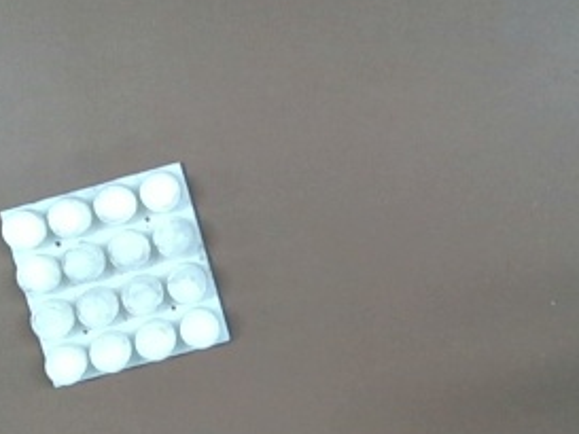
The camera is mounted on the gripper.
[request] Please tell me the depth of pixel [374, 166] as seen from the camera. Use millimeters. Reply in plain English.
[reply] Roughly 566 millimeters.
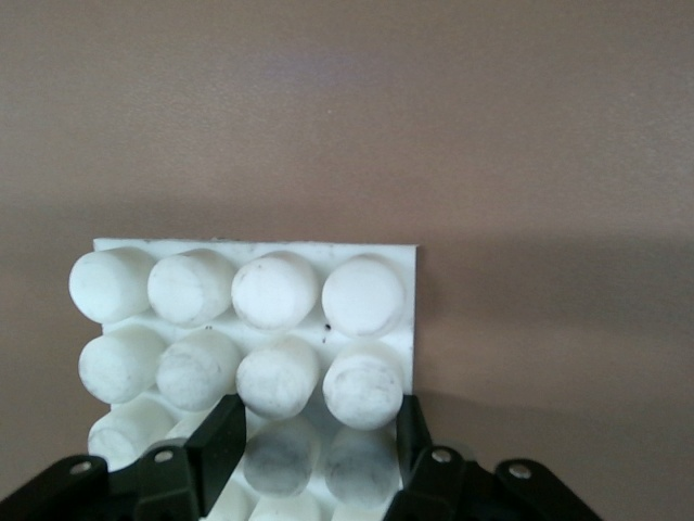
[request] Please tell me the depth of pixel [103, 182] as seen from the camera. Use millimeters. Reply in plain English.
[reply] Roughly 167 millimeters.
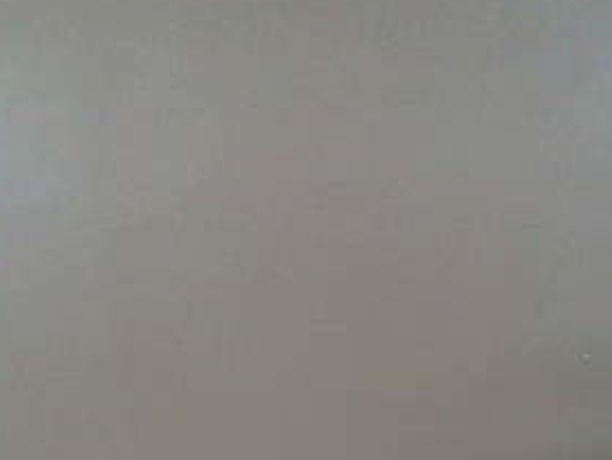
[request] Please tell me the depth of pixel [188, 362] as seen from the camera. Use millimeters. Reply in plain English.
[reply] Roughly 546 millimeters.
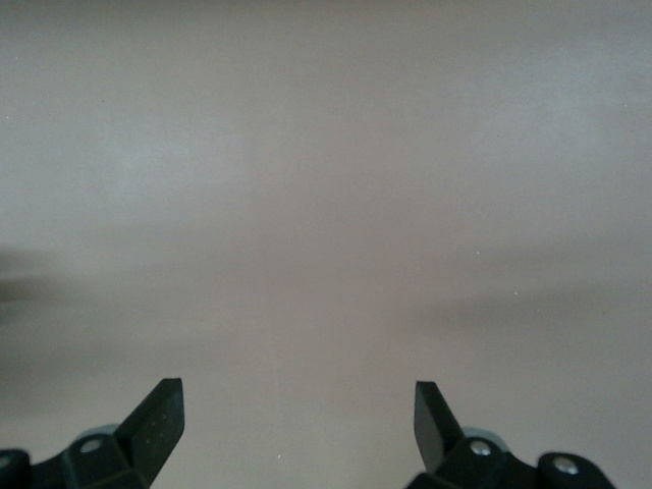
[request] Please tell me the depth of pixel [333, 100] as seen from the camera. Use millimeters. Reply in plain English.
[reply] Roughly 522 millimeters.
